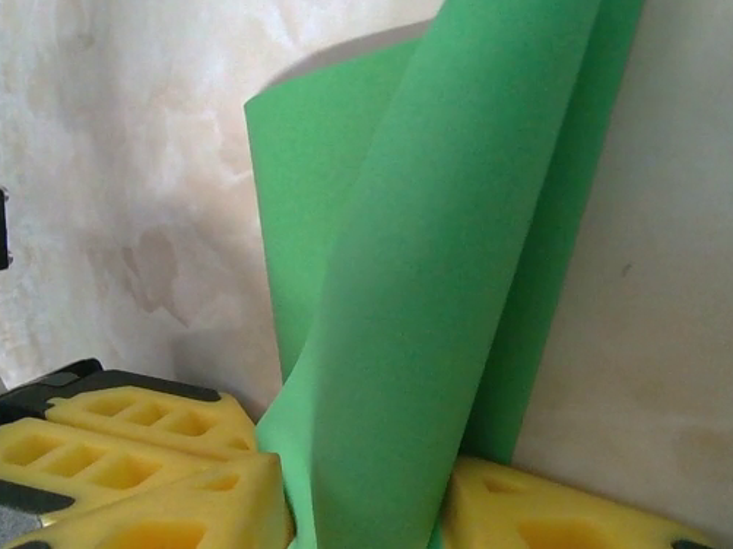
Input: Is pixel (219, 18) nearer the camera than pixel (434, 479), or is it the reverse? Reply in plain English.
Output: Of pixel (219, 18) and pixel (434, 479), the camera is closer to pixel (434, 479).
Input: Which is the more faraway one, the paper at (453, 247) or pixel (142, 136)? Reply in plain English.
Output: Of the paper at (453, 247) and pixel (142, 136), the more remote from the camera is pixel (142, 136).
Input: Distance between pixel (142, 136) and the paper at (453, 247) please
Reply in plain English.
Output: The distance separating pixel (142, 136) and the paper at (453, 247) is roughly 126 millimetres.
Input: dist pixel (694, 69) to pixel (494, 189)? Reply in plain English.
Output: Taking depth into account, pixel (694, 69) and pixel (494, 189) are 24 millimetres apart.
